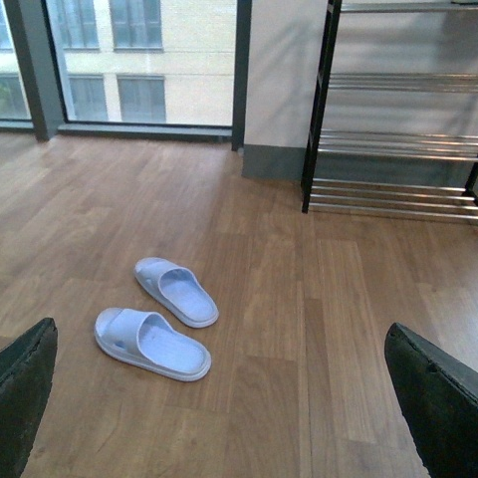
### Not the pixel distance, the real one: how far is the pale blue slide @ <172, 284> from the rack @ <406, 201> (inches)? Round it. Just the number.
31

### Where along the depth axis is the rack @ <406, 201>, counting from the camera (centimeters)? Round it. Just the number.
119

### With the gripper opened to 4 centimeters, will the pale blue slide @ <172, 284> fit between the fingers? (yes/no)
No

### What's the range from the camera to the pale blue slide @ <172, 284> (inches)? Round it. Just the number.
35

